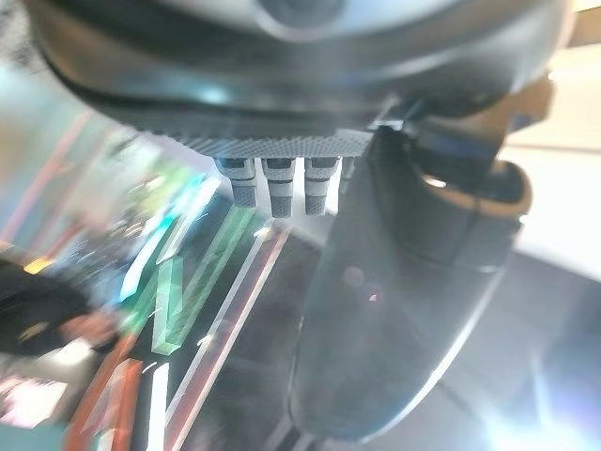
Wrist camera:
Estimate how far from the lens the surface at (371, 113) is.
6.0 cm
Camera distance of the surface at (560, 34)?
4.7 cm
how far away is the surface at (385, 326) from the camera in this shot
6.6 cm
I want to know how far the surface at (452, 337) is from the camera.
6.6 cm
